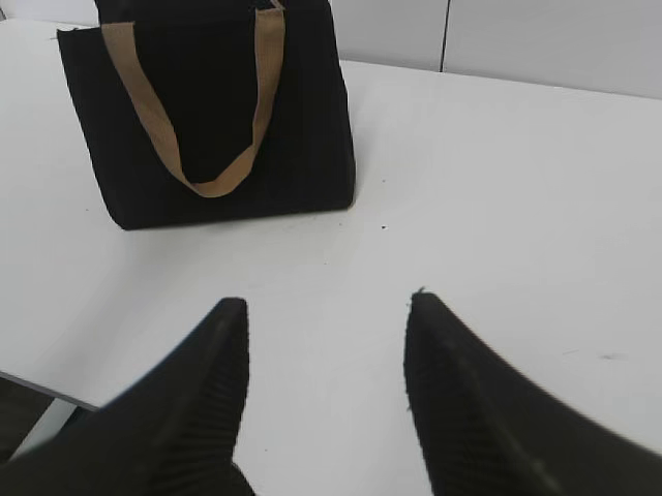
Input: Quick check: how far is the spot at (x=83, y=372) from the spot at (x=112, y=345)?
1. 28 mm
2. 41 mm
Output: 1
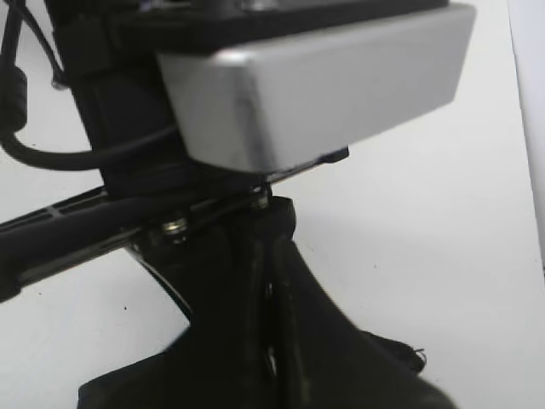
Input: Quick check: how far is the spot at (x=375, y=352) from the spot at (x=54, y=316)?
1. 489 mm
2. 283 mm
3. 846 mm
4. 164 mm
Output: 2
